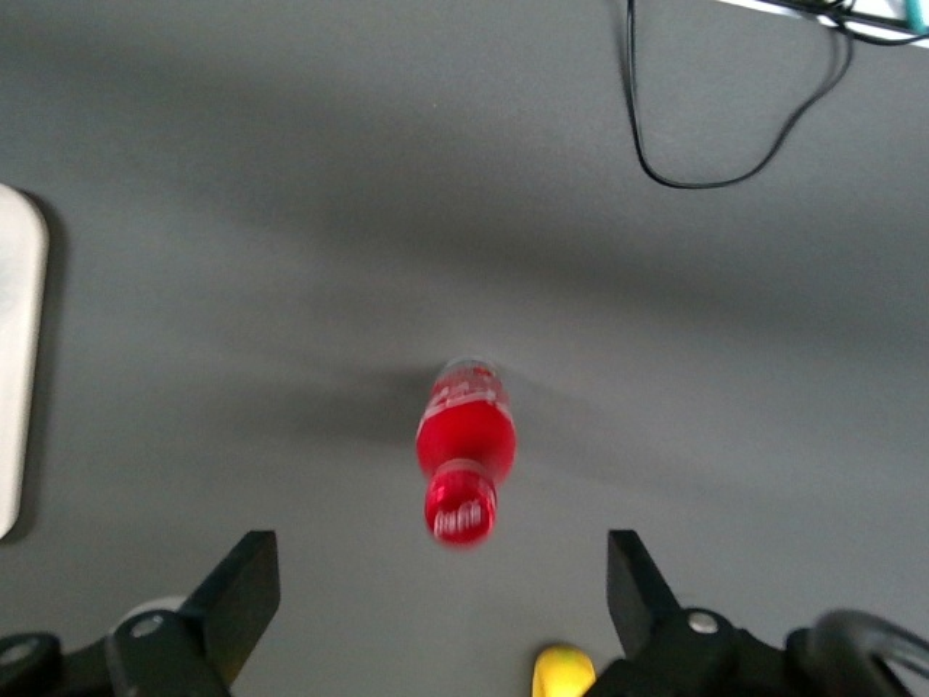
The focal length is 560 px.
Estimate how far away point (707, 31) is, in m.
0.353
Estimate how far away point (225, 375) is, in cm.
39.4
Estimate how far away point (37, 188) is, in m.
0.373
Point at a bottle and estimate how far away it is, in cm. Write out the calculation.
Location: (466, 436)
Edge pixels: (417, 453), (514, 453)
Size in the image = 514 - 417 = 97 px
Real size ≈ 4.7 cm
Depth = focal length · real size / size in the image = 560 · 4.7 / 97 = 27.1 cm
